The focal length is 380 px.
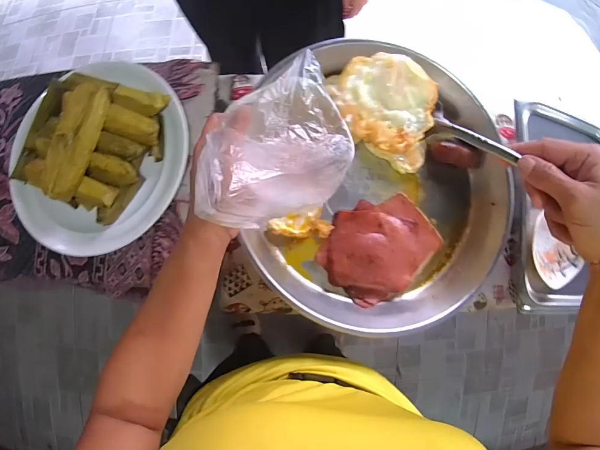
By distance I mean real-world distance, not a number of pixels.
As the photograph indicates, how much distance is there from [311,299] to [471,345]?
1208 millimetres

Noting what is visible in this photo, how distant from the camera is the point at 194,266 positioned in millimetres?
304

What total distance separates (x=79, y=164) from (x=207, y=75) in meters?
0.209

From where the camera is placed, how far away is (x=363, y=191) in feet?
1.626

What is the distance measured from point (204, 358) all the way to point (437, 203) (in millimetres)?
993

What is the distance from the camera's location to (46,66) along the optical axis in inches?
50.58

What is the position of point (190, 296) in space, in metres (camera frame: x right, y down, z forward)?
(-0.092, 0.061, 0.304)

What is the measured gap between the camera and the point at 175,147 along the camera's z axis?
1.408 feet

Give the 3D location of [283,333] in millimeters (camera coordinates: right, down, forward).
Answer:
(-55, 372, 1245)

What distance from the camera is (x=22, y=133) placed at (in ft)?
1.303

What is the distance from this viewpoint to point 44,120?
0.396 meters

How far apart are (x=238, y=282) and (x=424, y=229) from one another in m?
0.258

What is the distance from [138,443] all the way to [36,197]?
0.357 meters

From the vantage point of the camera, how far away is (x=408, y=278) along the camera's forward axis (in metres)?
0.477

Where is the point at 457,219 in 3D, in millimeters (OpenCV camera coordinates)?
(228, -8, 506)

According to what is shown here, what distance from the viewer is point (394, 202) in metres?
0.496

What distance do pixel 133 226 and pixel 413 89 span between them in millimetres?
344

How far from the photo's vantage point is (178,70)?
0.461m
